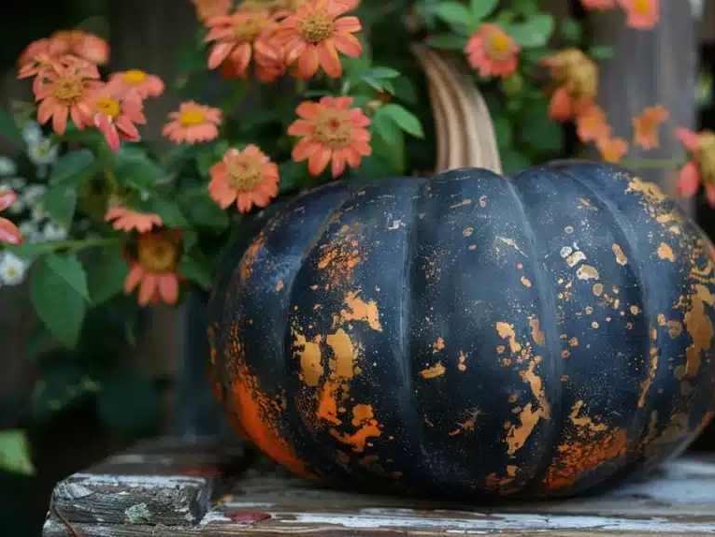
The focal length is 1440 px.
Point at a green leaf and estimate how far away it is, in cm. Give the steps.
Position in the image: (61, 296)
Edge pixels: (53, 254), (70, 347)
Apparent span = sqrt((70 - 53)^2 + (347 - 254)^2) = 95 px
Physical span: about 5.5 cm
Depth = focal length * physical span / apparent span = 1440 * 5.5 / 95 = 83.4 cm
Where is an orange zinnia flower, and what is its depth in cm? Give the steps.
Position in the image: (330, 135)
Edge pixels: (288, 130), (370, 138)
Apparent span = sqrt((370 - 288)^2 + (138 - 130)^2) = 82 px
Physical span: about 4.8 cm
Depth = focal length * physical span / apparent span = 1440 * 4.8 / 82 = 84.3 cm
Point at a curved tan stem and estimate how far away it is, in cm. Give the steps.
Position in the image: (459, 115)
Edge pixels: (424, 45), (479, 166)
Apparent span = sqrt((479 - 424)^2 + (166 - 45)^2) = 133 px
Physical span: about 8.5 cm
Depth = focal length * physical span / apparent span = 1440 * 8.5 / 133 = 92.0 cm
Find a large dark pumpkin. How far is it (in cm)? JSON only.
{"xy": [474, 331], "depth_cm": 77.1}
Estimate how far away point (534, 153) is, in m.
1.008
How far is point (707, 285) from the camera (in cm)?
84.0
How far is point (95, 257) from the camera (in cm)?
90.1
